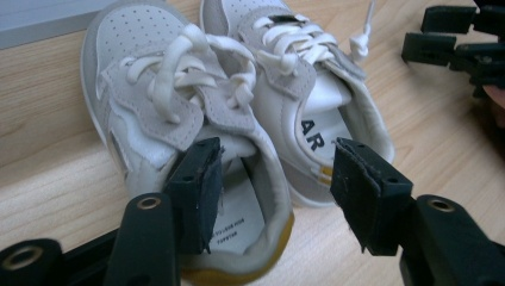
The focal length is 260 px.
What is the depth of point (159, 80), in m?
0.07
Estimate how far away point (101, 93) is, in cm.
11.2
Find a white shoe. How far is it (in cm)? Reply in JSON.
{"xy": [166, 101], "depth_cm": 8.3}
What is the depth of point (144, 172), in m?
0.08
